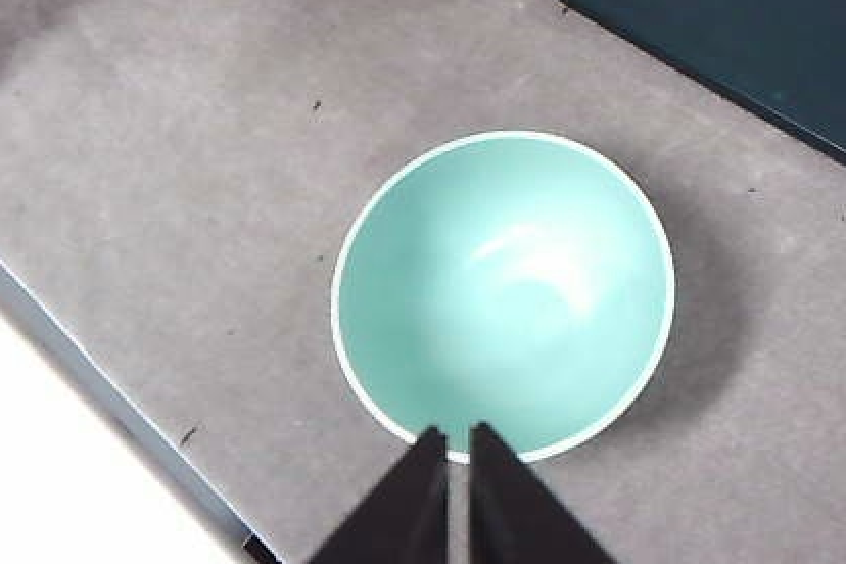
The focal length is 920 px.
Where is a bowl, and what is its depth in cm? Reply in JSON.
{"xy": [503, 278], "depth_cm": 37.4}
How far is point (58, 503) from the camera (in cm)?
38.8
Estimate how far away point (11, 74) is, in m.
0.486
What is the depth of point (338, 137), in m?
0.421
